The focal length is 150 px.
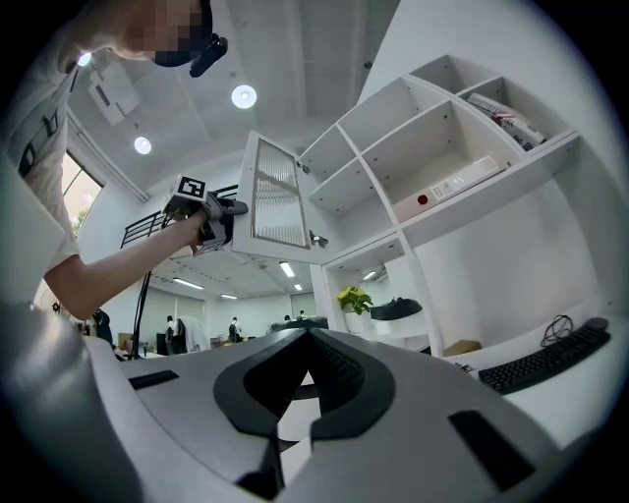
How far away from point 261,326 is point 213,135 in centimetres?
604.5

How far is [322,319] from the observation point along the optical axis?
100.3 cm

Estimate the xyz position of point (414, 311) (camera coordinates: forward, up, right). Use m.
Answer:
(0.941, -0.423, 0.784)

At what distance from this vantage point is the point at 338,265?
50.1 centimetres

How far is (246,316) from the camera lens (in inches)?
189.57

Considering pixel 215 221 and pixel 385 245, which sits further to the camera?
pixel 385 245

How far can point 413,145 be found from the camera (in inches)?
16.36

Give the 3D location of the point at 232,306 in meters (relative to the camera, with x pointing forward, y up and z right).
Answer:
(4.779, -1.789, -2.756)

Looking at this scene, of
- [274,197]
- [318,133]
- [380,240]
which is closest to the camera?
[380,240]

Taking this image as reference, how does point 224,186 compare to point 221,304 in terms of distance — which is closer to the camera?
point 224,186

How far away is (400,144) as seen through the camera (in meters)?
0.417

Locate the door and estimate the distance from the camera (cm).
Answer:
[276, 201], 49.4 cm

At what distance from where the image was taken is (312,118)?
316.4cm

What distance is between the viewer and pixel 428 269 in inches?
38.58

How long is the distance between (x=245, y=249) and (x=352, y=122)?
782 millimetres

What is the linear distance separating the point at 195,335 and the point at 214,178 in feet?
11.299

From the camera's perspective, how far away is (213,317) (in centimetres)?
426.9

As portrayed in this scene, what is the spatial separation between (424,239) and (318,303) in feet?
4.848
